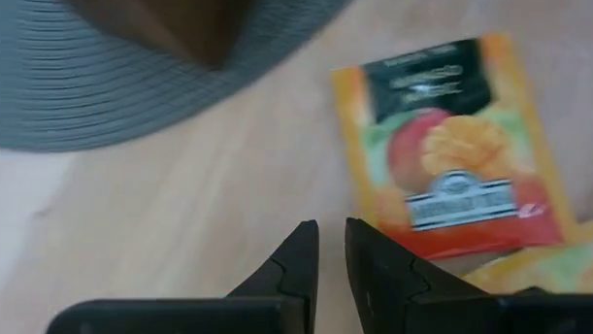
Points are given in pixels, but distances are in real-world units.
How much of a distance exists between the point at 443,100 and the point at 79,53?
0.17 metres

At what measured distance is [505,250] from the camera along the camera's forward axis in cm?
10.0

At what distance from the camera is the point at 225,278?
0.399 ft

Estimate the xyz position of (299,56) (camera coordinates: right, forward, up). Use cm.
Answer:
(0.1, 13.2, 4.6)

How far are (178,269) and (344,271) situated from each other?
0.07 m

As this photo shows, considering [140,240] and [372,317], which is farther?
[140,240]

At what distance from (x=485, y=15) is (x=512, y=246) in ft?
0.28

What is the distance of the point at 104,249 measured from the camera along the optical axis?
0.446ft

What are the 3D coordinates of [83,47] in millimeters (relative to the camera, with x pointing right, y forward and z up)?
(-107, 158, 60)

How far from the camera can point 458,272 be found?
0.10 m

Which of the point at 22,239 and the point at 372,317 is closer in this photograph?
the point at 372,317

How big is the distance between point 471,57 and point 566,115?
0.04 meters

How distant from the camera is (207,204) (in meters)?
0.13

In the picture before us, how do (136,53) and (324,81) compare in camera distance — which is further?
(136,53)

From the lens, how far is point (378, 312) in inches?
2.86

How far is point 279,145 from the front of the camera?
0.416 ft

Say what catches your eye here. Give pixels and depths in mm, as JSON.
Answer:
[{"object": "orange sachet", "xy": [451, 150], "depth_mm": 109}]

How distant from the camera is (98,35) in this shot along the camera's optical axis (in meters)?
0.16
